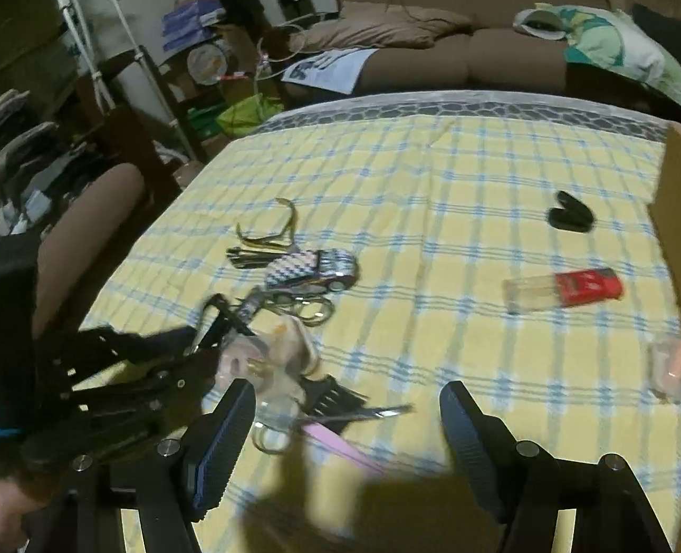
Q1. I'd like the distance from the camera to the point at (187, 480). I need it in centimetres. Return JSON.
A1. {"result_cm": 6.1}

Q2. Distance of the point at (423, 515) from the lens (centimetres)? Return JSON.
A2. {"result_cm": 11.1}

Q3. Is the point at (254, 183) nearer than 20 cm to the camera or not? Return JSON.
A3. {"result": false}

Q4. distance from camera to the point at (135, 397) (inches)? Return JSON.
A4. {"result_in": 5.3}

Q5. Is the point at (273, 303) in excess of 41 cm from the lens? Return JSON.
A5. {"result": false}

